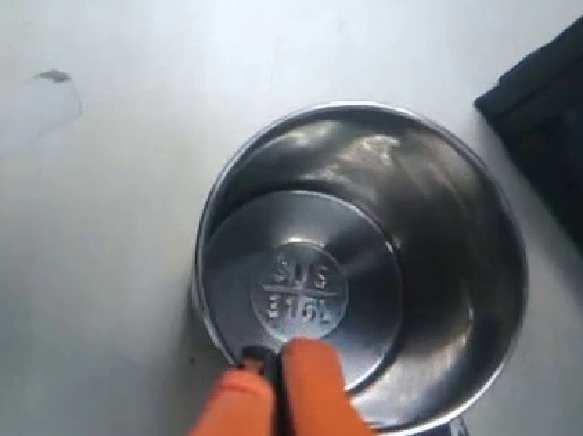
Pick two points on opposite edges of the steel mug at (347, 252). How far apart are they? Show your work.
True size: about 8.2 cm
Edge pixels: (221, 173), (510, 353)
Size in the image = sqrt((510 - 221)^2 + (353 - 173)^2) = 340 px
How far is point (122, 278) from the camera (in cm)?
23.0
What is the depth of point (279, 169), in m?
0.218
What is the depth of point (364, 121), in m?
0.179
